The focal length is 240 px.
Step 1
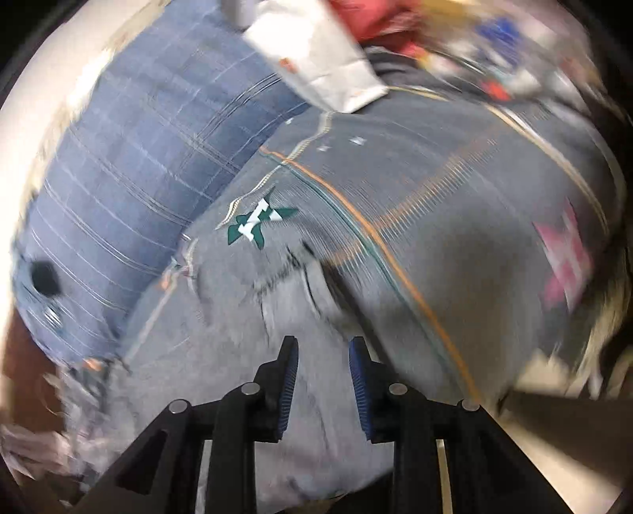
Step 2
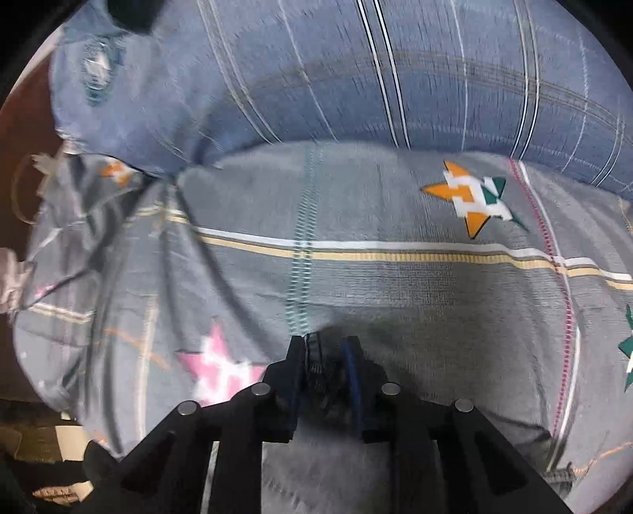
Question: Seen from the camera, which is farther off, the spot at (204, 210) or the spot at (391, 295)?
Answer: Of the spot at (204, 210) and the spot at (391, 295), the one with the larger depth is the spot at (204, 210).

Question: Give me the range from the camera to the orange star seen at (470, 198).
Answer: The distance from the camera to the orange star seen at (470, 198) is 18.7 centimeters.

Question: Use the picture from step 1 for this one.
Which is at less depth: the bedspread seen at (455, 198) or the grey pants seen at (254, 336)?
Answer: When the bedspread seen at (455, 198) and the grey pants seen at (254, 336) are compared by distance to the camera, the closer is the bedspread.

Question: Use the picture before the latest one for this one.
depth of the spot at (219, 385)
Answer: The depth of the spot at (219, 385) is 24.0 centimeters.

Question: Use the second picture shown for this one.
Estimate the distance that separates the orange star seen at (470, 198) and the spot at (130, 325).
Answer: A straight line from the orange star seen at (470, 198) to the spot at (130, 325) would be 42.0 centimeters long.

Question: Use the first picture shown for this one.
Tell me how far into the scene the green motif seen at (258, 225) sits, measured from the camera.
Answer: Measured from the camera, the green motif seen at (258, 225) is 29.5 centimeters away.

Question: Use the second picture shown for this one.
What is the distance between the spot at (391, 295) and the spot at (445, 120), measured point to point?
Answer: The spot at (391, 295) and the spot at (445, 120) are 17.3 centimeters apart.

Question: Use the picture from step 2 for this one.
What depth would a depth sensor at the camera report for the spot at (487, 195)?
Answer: The spot at (487, 195) appears at a camera distance of 18.5 centimeters.

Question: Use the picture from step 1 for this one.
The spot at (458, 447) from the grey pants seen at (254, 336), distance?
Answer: The direct distance between the spot at (458, 447) and the grey pants seen at (254, 336) works out to 21.8 centimeters.

